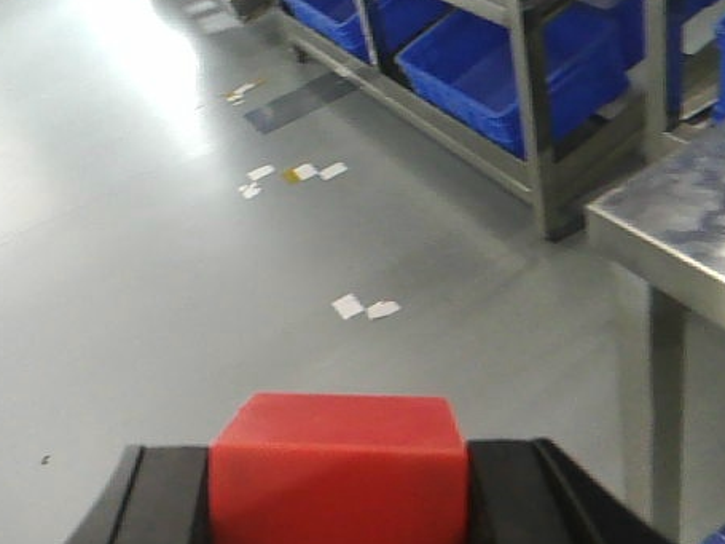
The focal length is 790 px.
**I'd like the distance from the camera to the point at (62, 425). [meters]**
1.556 m

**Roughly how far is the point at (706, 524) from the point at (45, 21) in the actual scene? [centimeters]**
325.2 cm

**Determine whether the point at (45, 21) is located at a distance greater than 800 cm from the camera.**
nope

